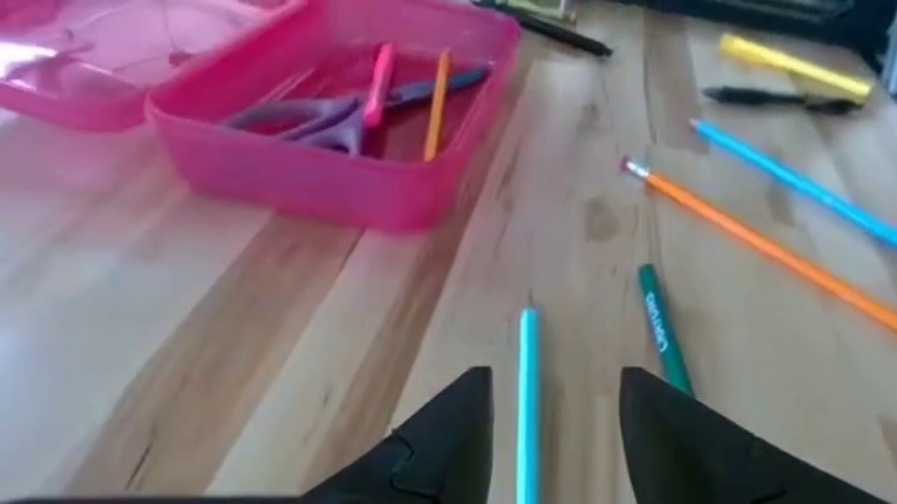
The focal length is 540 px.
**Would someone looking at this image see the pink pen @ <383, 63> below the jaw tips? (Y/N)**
N.

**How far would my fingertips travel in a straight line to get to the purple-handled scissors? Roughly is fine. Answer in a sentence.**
I estimate 9 inches.

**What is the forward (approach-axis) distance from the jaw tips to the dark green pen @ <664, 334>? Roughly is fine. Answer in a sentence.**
The dark green pen @ <664, 334> is 4 inches ahead.

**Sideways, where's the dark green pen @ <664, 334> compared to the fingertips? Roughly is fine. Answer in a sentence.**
It's 2 inches to the right.

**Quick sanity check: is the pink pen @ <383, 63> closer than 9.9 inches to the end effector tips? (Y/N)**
N

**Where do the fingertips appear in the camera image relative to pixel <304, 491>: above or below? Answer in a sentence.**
The fingertips appear above pixel <304, 491> in the camera image.

